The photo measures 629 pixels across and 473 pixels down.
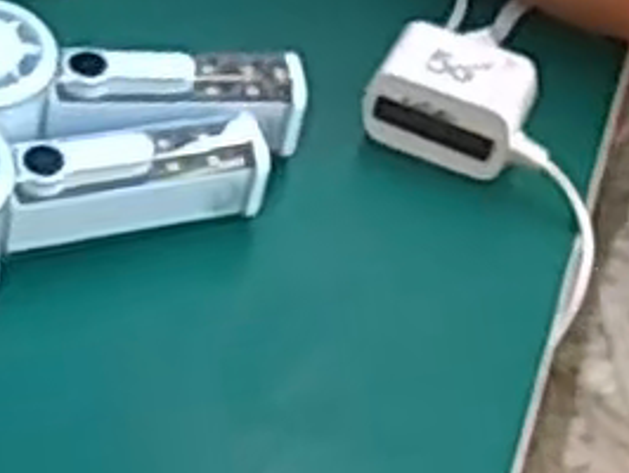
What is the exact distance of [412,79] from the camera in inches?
22.99

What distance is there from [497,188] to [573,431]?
7.18 inches

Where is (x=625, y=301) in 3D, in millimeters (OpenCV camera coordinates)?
(154, 33, 742)

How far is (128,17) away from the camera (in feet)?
2.112

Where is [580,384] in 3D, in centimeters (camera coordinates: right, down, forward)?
(12.9, 7.2, 72.1)

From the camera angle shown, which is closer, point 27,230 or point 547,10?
point 27,230

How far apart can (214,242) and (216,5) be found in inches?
5.01

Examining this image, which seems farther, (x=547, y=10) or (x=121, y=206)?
(x=547, y=10)

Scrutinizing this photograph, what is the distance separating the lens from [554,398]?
0.732 m

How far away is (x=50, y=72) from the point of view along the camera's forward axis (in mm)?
547

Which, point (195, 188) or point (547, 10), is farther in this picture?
point (547, 10)

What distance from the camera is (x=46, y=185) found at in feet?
1.718

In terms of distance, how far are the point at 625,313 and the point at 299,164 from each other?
0.219 meters

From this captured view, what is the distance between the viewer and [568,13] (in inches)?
25.50

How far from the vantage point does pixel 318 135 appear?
24.08 inches

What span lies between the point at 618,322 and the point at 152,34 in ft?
0.894

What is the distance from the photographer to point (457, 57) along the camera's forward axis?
0.595 m

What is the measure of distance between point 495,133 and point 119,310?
0.533 feet

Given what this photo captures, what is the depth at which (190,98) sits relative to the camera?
0.561 m

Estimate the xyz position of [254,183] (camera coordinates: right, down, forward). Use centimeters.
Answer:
(-2.3, -2.0, 55.9)

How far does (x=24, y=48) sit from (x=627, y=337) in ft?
1.111
